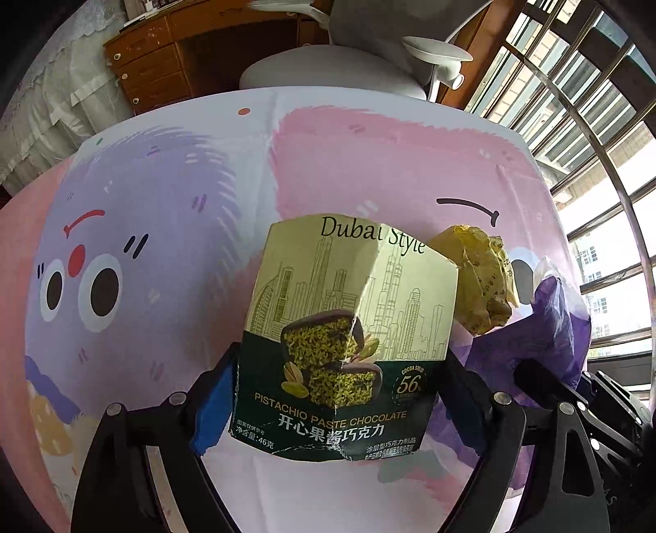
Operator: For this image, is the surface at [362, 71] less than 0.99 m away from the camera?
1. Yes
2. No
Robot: 1
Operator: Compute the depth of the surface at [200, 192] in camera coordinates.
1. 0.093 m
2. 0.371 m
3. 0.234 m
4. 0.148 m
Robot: 4
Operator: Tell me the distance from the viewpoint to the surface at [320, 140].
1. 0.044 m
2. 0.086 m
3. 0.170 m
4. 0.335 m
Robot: 3
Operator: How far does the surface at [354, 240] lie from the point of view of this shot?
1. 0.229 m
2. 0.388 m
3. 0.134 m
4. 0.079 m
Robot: 4
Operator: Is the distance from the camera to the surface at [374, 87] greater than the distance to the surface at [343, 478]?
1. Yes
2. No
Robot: 1
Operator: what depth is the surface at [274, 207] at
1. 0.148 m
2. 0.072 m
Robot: 1
